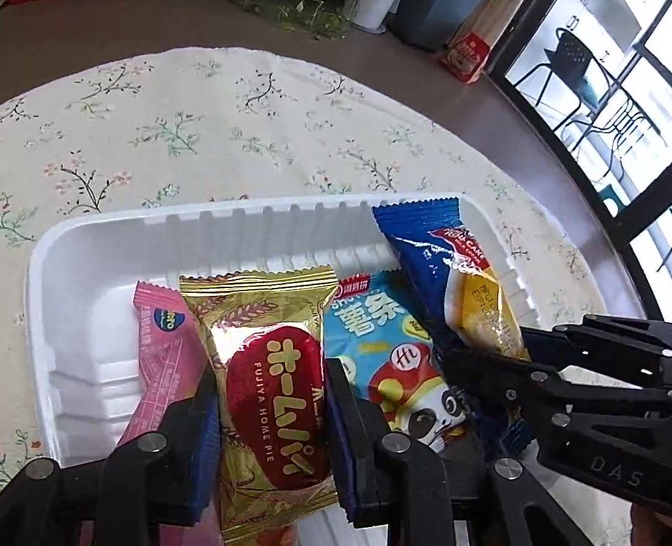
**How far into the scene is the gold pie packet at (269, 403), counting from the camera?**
about 9.9 cm

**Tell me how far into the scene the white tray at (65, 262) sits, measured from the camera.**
about 12.3 cm

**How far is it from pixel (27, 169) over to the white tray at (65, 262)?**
about 9.6 cm

